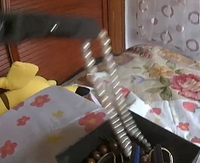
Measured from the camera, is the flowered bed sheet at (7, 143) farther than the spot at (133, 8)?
No
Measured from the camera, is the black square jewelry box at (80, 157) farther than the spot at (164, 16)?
No
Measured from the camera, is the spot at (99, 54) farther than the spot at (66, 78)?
Yes
